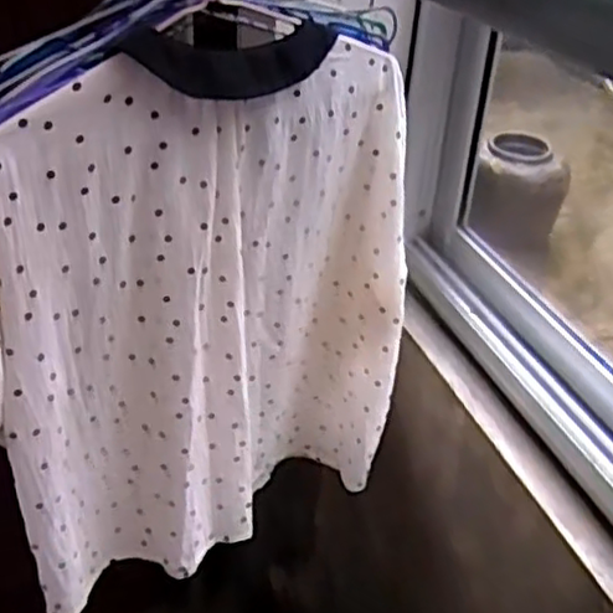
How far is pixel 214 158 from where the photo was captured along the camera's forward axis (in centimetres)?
68.8

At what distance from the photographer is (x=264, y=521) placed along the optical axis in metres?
1.48

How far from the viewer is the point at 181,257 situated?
0.72 metres

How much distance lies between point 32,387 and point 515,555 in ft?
1.71

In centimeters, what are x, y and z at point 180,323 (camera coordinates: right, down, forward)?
(-11.8, 1.5, 75.1)

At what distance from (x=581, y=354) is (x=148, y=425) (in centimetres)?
50.6

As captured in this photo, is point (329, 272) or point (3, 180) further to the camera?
point (329, 272)

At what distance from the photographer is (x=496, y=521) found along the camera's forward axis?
88.4 cm

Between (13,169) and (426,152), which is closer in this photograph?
(13,169)

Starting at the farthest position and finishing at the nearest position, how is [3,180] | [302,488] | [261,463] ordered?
1. [302,488]
2. [261,463]
3. [3,180]

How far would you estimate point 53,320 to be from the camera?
676 mm

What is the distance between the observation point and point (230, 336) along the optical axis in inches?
31.16

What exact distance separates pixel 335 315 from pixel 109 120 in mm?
387

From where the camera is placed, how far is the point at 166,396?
78.1 centimetres

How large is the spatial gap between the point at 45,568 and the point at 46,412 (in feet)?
0.60

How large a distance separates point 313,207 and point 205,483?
1.027ft

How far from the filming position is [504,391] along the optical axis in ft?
3.04

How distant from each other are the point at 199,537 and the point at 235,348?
0.735 feet

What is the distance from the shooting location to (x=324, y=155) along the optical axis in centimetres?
77.1

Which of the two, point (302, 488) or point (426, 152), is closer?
point (426, 152)

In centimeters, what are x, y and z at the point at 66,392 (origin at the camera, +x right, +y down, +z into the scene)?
(-21.5, 7.7, 72.3)

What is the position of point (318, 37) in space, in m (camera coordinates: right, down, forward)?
(0.011, -0.243, 0.704)

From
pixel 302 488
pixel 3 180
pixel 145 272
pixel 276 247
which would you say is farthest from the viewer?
pixel 302 488
